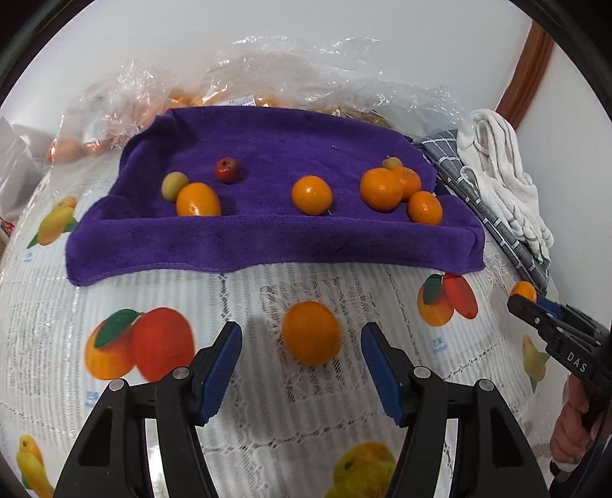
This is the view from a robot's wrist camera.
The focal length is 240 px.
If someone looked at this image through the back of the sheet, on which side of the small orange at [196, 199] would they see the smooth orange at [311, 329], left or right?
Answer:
Left.
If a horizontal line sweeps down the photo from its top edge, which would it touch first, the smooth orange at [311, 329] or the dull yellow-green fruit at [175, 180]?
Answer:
The dull yellow-green fruit.
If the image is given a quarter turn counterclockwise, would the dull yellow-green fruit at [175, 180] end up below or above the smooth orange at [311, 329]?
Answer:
Below.
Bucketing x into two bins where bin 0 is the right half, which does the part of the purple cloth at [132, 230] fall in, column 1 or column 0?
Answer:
Column 1.
